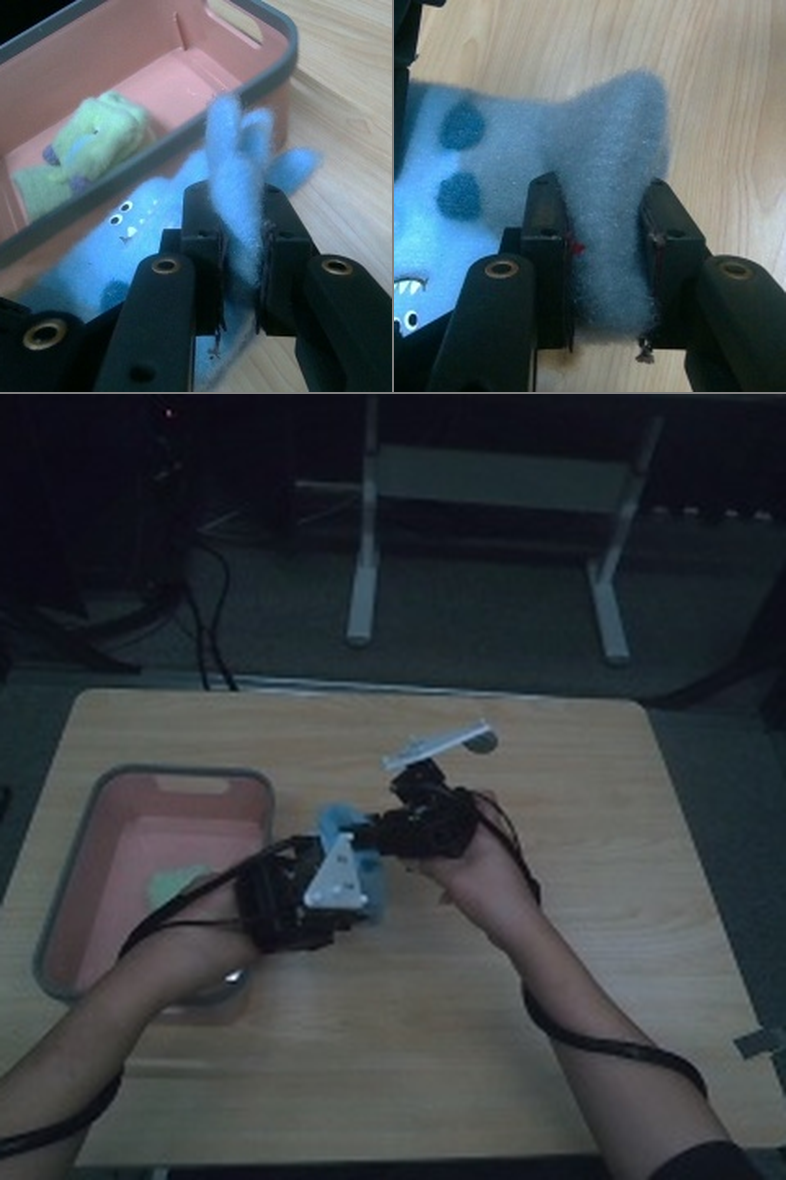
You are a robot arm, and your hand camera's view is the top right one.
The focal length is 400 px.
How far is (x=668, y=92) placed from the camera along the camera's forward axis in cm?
25.7

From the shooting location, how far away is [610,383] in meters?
0.21

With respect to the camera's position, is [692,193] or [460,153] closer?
[460,153]

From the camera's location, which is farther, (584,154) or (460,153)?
(460,153)

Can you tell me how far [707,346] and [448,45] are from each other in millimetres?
312

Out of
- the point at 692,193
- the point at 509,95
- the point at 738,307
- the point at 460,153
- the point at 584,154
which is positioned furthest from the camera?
the point at 509,95

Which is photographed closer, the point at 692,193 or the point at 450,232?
the point at 450,232

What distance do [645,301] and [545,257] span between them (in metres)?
0.02

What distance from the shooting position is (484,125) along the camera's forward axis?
11.2cm

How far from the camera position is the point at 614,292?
0.265 ft

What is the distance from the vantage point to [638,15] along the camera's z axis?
0.28 meters

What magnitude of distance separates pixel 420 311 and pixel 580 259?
0.177ft

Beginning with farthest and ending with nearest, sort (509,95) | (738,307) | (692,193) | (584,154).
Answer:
(509,95), (692,193), (584,154), (738,307)

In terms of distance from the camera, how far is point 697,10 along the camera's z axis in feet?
0.89

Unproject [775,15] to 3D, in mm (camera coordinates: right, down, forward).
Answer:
(114, -112, 258)

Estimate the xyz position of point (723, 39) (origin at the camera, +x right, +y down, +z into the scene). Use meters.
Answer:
(0.084, -0.098, 0.260)

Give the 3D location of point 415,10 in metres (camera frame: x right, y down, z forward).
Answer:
(-0.052, -0.055, 0.115)

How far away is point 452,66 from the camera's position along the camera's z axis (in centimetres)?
30.5

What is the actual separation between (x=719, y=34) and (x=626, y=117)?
20.6cm

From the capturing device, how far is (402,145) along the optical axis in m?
0.13

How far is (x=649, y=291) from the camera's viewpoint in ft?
0.27

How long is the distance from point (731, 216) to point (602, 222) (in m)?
0.16

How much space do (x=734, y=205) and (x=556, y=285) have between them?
174 mm
